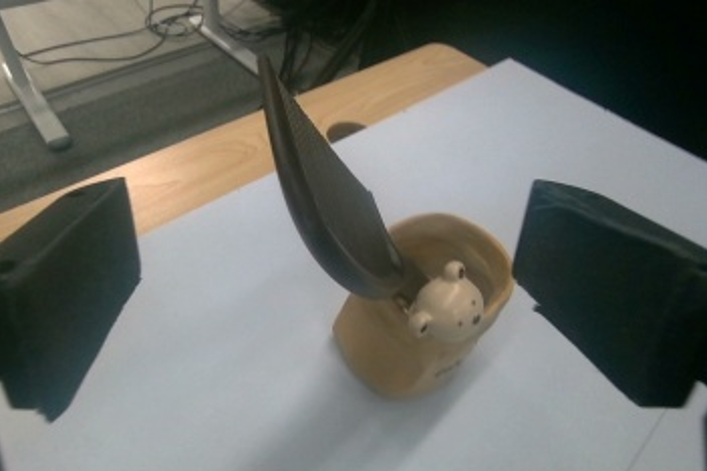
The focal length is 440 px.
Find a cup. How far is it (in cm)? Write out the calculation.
Position in the image: (385, 357)
Edges: (371, 389), (474, 226)
Size in pixels = √((474 − 371)² + (389 − 226)²) = 193 px
True size ≈ 10.6 cm
Depth = focal length × true size / size in pixels = 440 × 10.6 / 193 = 24.2 cm
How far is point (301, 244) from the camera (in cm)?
31.9
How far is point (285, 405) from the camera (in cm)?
24.4
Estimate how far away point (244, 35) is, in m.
1.796
